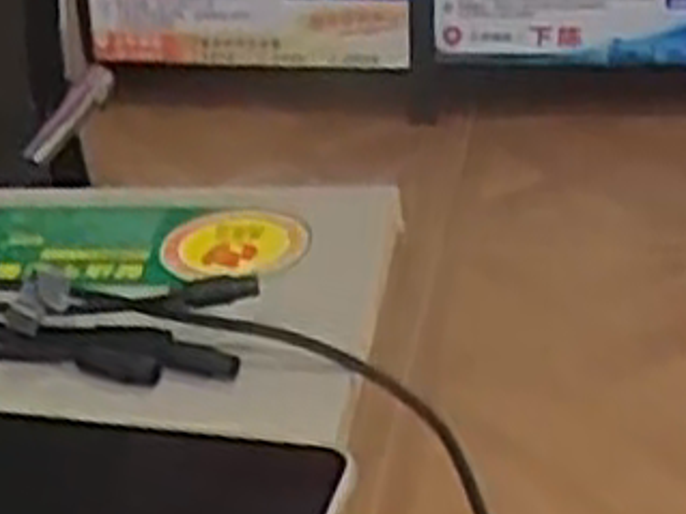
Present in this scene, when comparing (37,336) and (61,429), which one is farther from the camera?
(37,336)

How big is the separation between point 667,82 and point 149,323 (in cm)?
191.4

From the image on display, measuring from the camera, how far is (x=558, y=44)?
2.454 metres

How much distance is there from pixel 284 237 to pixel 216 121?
174.1 cm

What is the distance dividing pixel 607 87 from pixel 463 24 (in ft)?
0.901

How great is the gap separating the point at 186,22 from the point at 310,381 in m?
2.158

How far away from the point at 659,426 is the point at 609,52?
92.9 cm

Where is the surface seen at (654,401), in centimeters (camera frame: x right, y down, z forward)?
(35.3, 16.3, 166.5)

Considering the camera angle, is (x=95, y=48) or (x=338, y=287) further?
(x=95, y=48)

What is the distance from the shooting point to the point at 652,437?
161.8 cm

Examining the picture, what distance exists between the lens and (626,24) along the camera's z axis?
241.9 cm

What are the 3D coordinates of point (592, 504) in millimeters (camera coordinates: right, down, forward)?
(260, 258, 1532)

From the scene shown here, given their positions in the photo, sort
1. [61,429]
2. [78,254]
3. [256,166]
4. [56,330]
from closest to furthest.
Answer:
[61,429] → [56,330] → [78,254] → [256,166]

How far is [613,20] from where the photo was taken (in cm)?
241.7

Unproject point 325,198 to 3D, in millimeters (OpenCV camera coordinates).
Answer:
(-7, -25, 653)

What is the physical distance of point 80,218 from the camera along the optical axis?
26.32 inches

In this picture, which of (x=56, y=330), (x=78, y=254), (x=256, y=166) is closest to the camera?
(x=56, y=330)

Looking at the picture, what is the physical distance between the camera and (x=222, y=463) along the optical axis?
490 mm

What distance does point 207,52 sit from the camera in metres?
2.661

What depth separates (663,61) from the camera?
236.8 cm

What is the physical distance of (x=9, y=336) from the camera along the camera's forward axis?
56.8 centimetres

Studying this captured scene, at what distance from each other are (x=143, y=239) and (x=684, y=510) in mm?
1012

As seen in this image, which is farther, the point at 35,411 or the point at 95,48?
the point at 95,48
